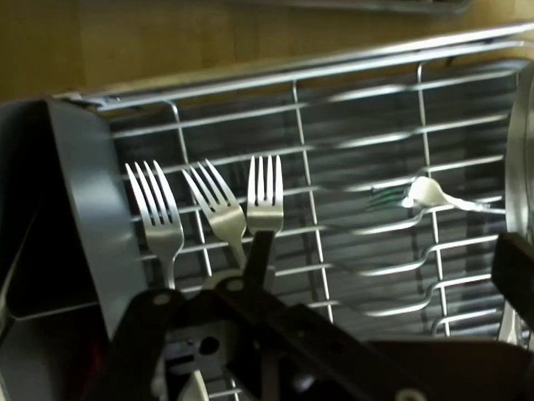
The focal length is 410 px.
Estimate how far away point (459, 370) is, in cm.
8.6
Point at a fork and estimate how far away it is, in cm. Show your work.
Pixel: (160, 213)
Edge pixels: (144, 162), (173, 265)
Size in pixels = sqrt((173 - 144)**2 + (265 - 162)**2) = 107 px
Actual size ~ 7.9 cm
Distance = focal length * actual size / size in pixels = 410 * 7.9 / 107 = 30.3 cm
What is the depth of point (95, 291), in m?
0.221
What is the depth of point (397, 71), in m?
0.304
